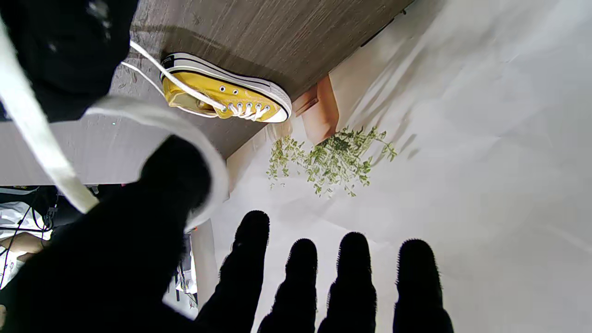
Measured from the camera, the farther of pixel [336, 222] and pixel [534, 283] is pixel [336, 222].
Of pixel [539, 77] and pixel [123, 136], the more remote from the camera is pixel [123, 136].
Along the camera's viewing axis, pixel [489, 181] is 11.0 inches out.
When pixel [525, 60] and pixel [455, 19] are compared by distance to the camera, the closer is pixel [525, 60].
